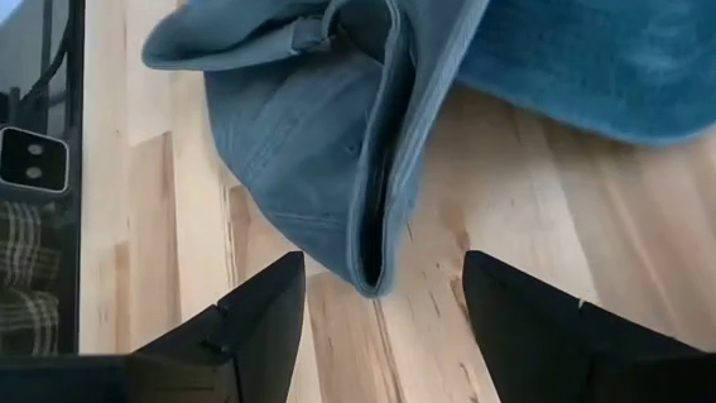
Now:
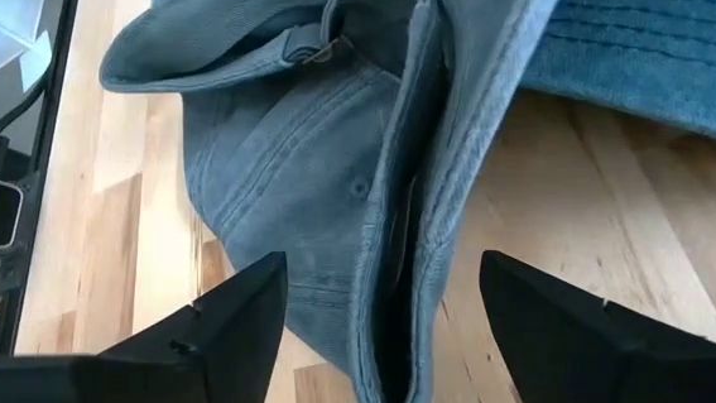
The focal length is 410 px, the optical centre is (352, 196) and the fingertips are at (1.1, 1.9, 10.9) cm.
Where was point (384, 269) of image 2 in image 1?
[367, 209]
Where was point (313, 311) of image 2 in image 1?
[319, 236]
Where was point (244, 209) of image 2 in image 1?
[264, 163]
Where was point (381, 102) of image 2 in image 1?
[368, 83]
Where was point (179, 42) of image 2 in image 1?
[207, 30]
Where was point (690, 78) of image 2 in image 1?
[562, 88]
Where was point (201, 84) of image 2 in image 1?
[226, 65]
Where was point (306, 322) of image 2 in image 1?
[313, 244]
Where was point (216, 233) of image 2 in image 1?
[242, 180]
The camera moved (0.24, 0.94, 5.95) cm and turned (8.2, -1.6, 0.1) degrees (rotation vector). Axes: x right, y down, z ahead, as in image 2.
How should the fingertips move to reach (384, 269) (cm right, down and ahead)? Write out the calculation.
Same point in image 1: (367, 209)
Lens distortion: small
Without the rotation = (367, 209) rotated by (-8.2, 1.6, -0.1) degrees = (379, 268)
Parallax in x = 379 - 384 = -5 px, too small to triangulate
Depth ≈ 8.9 cm
Right of the camera = (x - centre x) × depth / focal length = (384 - 352) × 8.9 / 410 = 0.7 cm
Down from the camera = (y - centre y) × depth / focal length = (269 - 196) × 8.9 / 410 = 1.6 cm
Offset = (right, down, depth) - fingertips = (0.7, 1.6, 8.9) - (1.1, 1.9, 10.9) = (-0.4, -0.3, -2.0) cm
Would closing now pinch that exact spot? yes
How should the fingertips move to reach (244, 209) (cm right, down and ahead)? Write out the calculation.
Same point in image 1: (264, 163)
Lens distortion: small
Without the rotation = (264, 163) rotated by (-8.2, 1.6, -0.1) degrees = (276, 222)
Parallax in x = 276 - 244 = 32 px
Pixels from centre = 276 - 352 = -76 px
Depth = (focal length × move right - pixels from centre × move ahead) / parallax = (410 × 0.24 - (-76) × 5.95) / 32 = (98.4 - (-452.2)) / 32 = 550.6 / 32 = 17.2 cm
Right of the camera = (x - centre x) × depth / focal length = (244 - 352) × 17.2 / 410 = -4.5 cm
Down from the camera = (y - centre y) × depth / focal length = (209 - 196) × 17.2 / 410 = 0.5 cm
Offset = (right, down, depth) - fingertips = (-4.5, 0.5, 17.2) - (1.1, 1.9, 10.9) = (-5.6, -1.4, 6.3) cm
Would closing now pinch that exact spot? no
